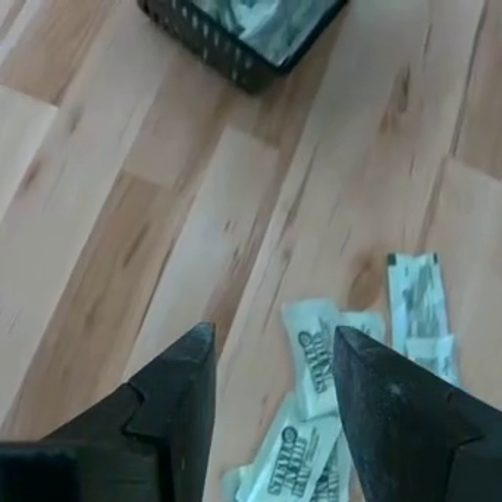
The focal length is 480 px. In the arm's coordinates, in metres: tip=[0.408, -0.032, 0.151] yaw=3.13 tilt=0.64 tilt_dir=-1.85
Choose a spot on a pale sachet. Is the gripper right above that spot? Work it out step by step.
Pale sachet: pixel (311, 316)
Spot straight below the gripper: (206, 377)
Gap right in the image ≈ 0.057 m
Gap up in the image ≈ 0.033 m
Image right, in the arm's axes = (cos(yaw), sin(yaw)) = (cos(3.13), sin(3.13)) = (-1.000, 0.012)
Image up, in the arm's axes = (-sin(yaw), cos(yaw)) = (-0.012, -1.000)
Move = gap right × image right + gap up × image up = 0.057 × (-1.000, 0.012) + 0.033 × (-0.012, -1.000) = (-0.057, -0.032) m
Target = tip + move = (0.408, -0.032) + (-0.057, -0.032) = (0.351, -0.064) m
Length of the move = √((-0.057)² + (-0.032)²) = 0.065 m
Lined up (within 0.02 m)? 0.065 ≥ 0.02, so no
